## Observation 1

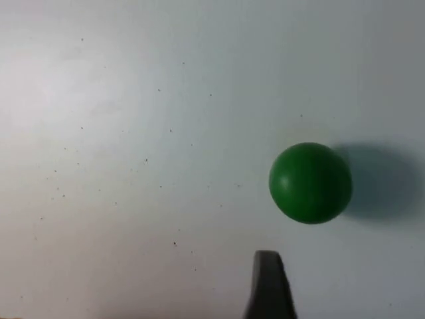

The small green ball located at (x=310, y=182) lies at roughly 19.7 centimeters from the camera.
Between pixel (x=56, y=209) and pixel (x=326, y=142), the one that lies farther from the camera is pixel (x=56, y=209).
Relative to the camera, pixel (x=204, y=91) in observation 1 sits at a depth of 26.8 centimeters.
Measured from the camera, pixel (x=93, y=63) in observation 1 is 30.9 centimeters away.
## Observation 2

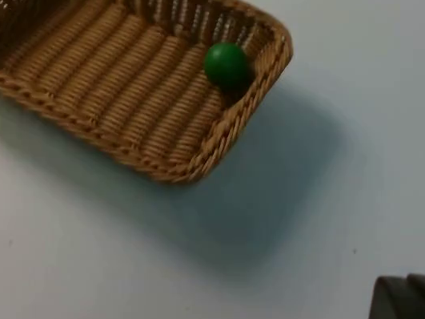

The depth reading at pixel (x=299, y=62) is 51.7 centimeters.
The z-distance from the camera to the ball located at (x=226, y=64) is 45.5 centimeters.
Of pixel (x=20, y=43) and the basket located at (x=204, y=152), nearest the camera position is the basket located at (x=204, y=152).
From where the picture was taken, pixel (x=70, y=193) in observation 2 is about 43.4 centimeters away.
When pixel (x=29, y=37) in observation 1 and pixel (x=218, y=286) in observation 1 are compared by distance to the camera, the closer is pixel (x=218, y=286) in observation 1.
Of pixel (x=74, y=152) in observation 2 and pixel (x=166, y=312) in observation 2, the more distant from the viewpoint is pixel (x=74, y=152) in observation 2.
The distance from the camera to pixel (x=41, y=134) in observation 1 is 34.3 centimeters.
